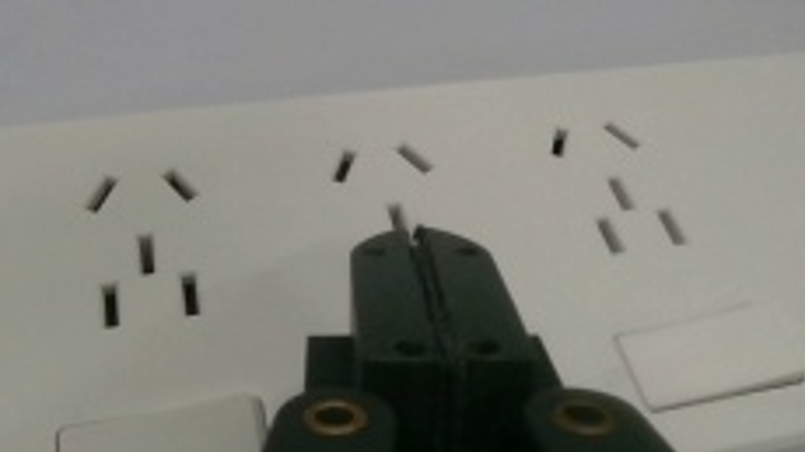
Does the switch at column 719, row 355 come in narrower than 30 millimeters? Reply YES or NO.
YES
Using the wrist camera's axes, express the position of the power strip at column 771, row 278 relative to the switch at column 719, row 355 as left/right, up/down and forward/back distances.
right: 15 millimeters, up: 12 millimeters and forward: 11 millimeters
